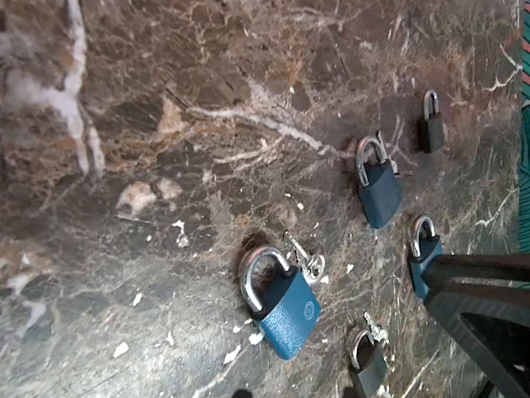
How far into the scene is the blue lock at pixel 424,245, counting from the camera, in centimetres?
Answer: Around 33.3 cm.
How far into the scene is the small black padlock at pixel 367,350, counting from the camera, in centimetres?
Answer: Around 27.6 cm.
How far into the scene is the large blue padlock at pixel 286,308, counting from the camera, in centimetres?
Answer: Around 19.8 cm.
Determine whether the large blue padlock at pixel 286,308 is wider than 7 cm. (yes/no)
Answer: No.
